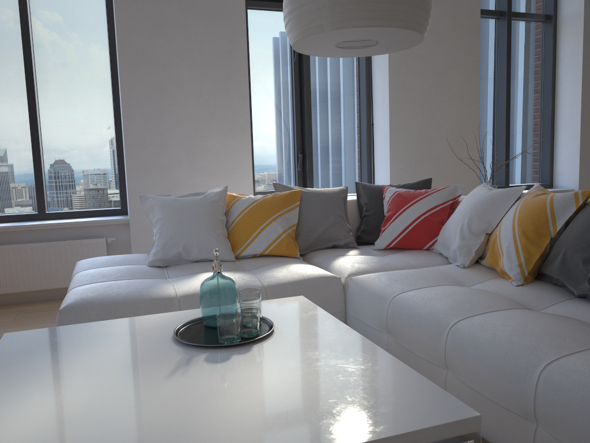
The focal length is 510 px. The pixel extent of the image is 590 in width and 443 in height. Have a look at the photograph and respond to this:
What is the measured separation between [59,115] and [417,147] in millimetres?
3119

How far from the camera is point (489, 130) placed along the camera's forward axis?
5.59m

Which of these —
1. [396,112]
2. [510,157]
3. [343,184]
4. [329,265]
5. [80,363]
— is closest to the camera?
[80,363]

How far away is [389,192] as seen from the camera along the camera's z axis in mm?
3348

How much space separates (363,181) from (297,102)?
1015 millimetres

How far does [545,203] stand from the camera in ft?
7.41

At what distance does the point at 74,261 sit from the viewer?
3898 millimetres

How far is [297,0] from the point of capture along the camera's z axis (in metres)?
1.91

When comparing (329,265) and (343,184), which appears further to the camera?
(343,184)

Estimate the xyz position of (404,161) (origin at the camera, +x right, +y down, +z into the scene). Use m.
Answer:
(1.02, -0.56, 4.73)

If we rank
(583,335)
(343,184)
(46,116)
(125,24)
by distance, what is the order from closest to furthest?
(583,335) → (125,24) → (46,116) → (343,184)

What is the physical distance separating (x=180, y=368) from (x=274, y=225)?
171cm

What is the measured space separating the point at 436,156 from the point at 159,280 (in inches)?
125

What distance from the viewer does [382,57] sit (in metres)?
4.67

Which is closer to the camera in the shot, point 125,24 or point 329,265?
point 329,265

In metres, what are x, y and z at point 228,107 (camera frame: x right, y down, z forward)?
(-0.54, -0.93, 4.14)

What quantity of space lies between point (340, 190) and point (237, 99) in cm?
130

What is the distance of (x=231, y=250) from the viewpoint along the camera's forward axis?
302 centimetres

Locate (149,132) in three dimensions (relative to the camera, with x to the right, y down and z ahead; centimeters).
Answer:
(-113, -68, 395)

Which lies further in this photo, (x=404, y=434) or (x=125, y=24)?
(x=125, y=24)

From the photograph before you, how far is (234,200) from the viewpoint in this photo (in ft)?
10.4

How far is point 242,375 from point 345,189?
2332mm

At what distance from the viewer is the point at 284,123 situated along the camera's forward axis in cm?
480
